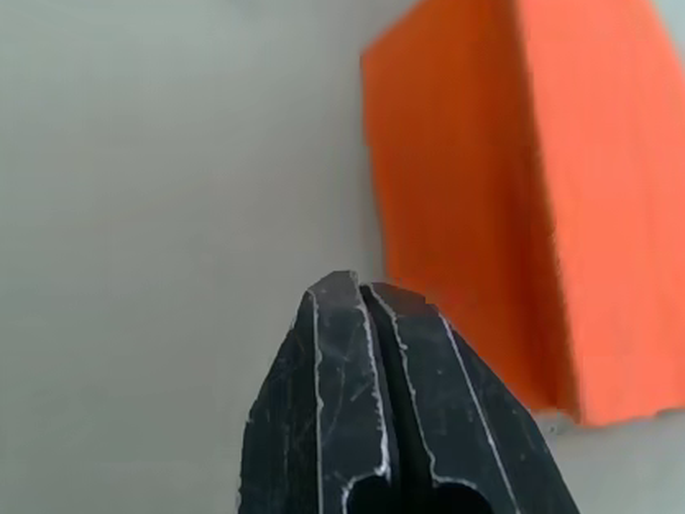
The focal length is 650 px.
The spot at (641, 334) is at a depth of 112 millimetres.
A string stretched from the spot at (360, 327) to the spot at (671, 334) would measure 71 millimetres.
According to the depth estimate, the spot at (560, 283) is 102 millimetres from the camera.
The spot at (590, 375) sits 103 millimetres from the camera.
